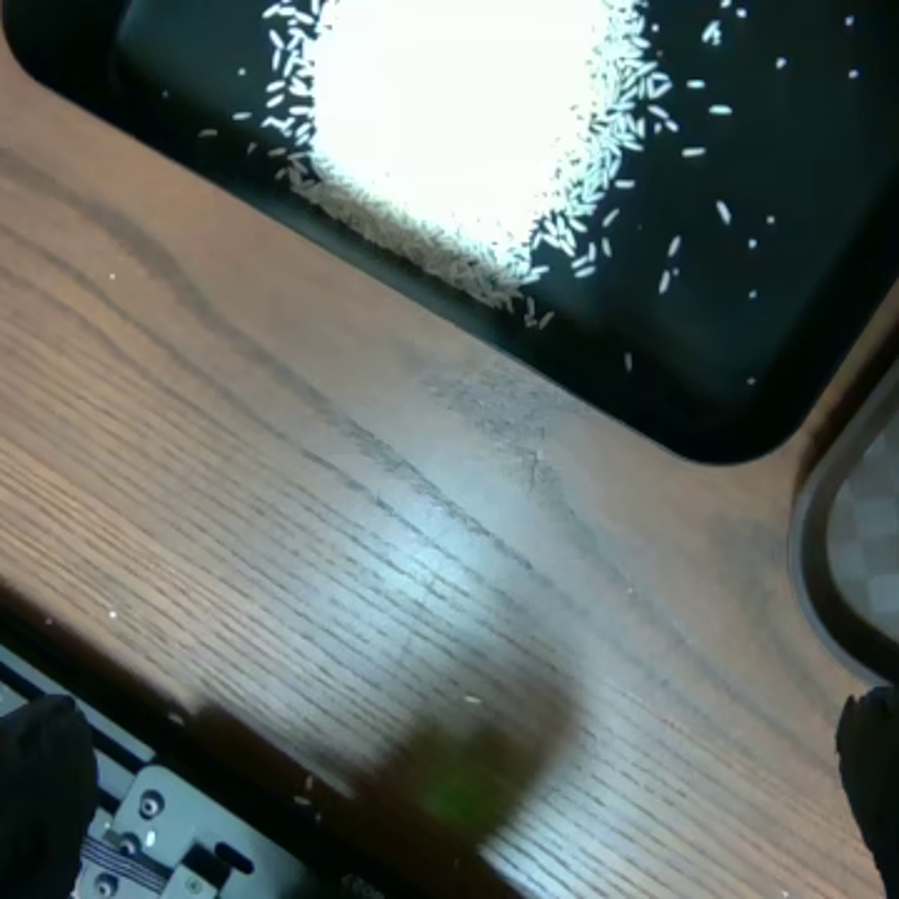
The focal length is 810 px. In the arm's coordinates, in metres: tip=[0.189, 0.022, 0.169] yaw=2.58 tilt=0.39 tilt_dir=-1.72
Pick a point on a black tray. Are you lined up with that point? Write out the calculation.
Black tray: at (840, 151)
Where the gripper would land: (546, 500)
Offset right in the picture ≈ 0.086 m
Offset up in the picture ≈ 0.110 m
Picture right, in the arm's axes = (cos(yaw), sin(yaw)) = (cos(2.58), sin(2.58)) = (-0.846, 0.533)
Picture up, in the arm's axes = (-sin(yaw), cos(yaw)) = (-0.533, -0.846)
Move = offset right × picture right + offset up × picture up = 0.086 × (-0.846, 0.533) + 0.110 × (-0.533, -0.846) = (-0.131, -0.047) m
Target = tip + move = (0.189, 0.022) + (-0.131, -0.047) = (0.058, -0.025) m
Distance to move = √((-0.131)² + (-0.047)²) = 0.139 m
Lined up (within 0.02 m)? 0.139 ≥ 0.02, so no
